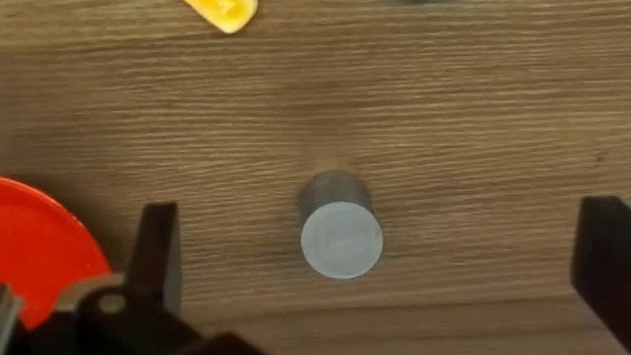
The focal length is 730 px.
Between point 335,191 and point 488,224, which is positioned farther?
point 488,224

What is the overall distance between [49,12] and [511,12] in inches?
10.44

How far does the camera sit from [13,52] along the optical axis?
419 mm

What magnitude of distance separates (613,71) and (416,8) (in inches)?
4.62

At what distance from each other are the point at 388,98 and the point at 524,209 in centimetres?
10.6

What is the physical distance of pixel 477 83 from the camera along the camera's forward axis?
16.91 inches

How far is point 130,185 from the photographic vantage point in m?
0.441

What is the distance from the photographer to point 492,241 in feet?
1.493

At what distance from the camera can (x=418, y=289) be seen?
462 millimetres

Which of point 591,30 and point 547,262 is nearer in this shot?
point 591,30

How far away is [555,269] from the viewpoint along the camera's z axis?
1.512ft

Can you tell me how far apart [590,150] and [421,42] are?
11.9cm

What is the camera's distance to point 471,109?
17.06 inches

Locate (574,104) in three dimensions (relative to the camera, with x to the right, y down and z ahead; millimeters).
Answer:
(148, -42, 434)

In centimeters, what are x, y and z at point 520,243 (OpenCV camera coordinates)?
(12.2, 3.9, 45.6)

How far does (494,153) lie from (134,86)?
21.6cm

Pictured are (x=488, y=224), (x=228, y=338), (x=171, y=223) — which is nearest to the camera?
(x=228, y=338)

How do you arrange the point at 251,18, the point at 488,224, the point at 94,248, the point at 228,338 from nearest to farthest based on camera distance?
the point at 228,338 < the point at 94,248 < the point at 251,18 < the point at 488,224

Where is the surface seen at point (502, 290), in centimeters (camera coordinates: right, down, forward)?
(11.3, 6.9, 46.3)

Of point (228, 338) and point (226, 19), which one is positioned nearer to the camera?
point (228, 338)

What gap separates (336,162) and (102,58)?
0.153 meters

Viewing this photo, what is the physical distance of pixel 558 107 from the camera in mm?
434

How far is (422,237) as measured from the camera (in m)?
0.453
